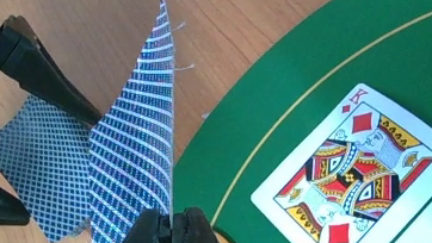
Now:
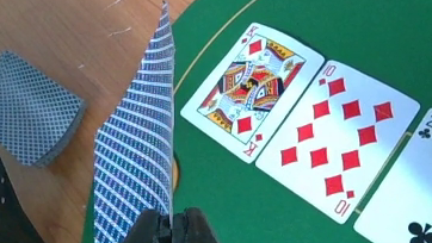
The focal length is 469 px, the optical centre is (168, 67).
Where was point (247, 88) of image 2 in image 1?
[346, 182]
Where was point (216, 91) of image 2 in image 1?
[302, 176]
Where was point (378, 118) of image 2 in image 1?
out of view
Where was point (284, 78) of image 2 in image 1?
[402, 176]
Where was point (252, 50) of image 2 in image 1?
[357, 127]
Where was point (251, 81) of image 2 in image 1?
[352, 173]
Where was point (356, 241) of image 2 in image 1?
out of view
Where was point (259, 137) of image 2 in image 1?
out of view
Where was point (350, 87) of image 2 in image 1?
out of view
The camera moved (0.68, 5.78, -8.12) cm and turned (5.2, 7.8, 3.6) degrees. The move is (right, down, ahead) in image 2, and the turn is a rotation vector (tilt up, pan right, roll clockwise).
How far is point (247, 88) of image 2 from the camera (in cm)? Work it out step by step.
Same point in image 1: (346, 182)
Lens distortion: small
Corrected for the turn = (346, 182) rotated by (-5.2, -7.8, -3.6) degrees = (288, 213)
Parallax in y = 213 − 88 = 125 px
Pixels from centre = 213 − 67 = 146 px
Depth = (focal length × move down − pixels from centre × move ahead) ÷ parallax = (469 × 5.78 − 146 × (-8.12)) ÷ 125 = (2710.82 − (-1185.52)) ÷ 125 = 3896.34 ÷ 125 = 31.2 cm
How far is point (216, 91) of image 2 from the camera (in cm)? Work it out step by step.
Same point in image 1: (302, 176)
Lens distortion: small
Corrected for the turn = (302, 176) rotated by (-5.2, -7.8, -3.6) degrees = (245, 211)
Parallax in y = 211 − 91 = 120 px
Pixels from centre = 211 − 67 = 144 px
Depth = (focal length × move down − pixels from centre × move ahead) ÷ parallax = (469 × 5.78 − 144 × (-8.12)) ÷ 120 = (2710.82 − (-1169.28)) ÷ 120 = 3880.1 ÷ 120 = 32.3 cm
